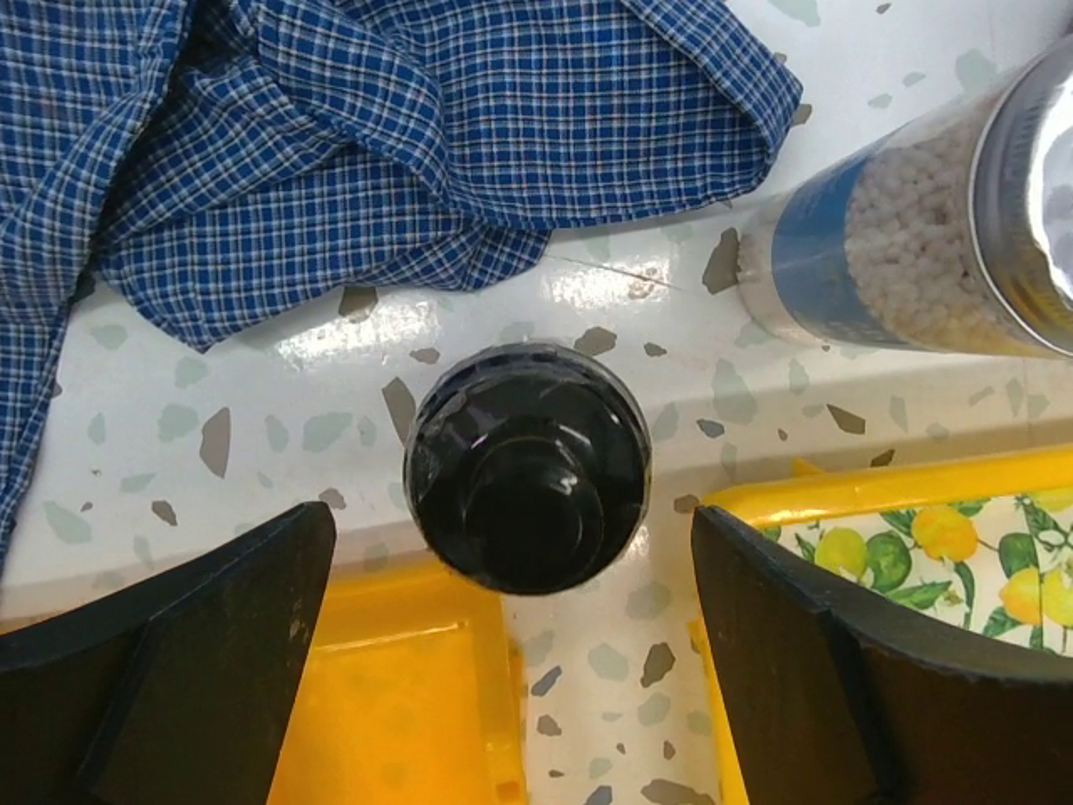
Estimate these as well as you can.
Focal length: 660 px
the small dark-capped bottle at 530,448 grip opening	0.056 meters
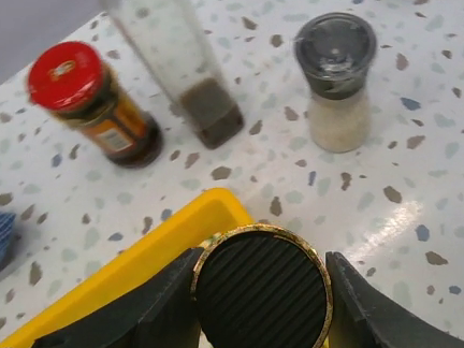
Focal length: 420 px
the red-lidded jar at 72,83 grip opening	0.055 meters
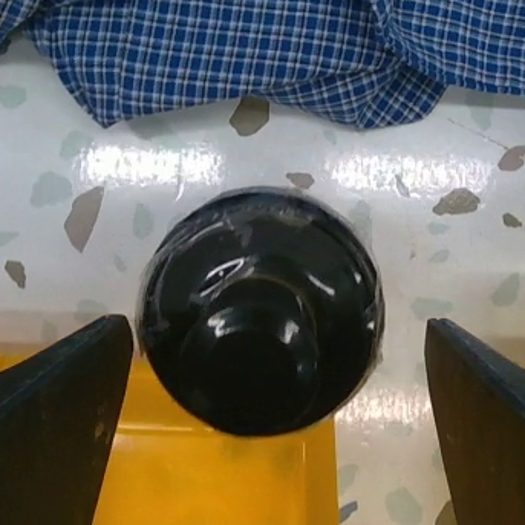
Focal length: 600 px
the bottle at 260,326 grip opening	0.052 meters
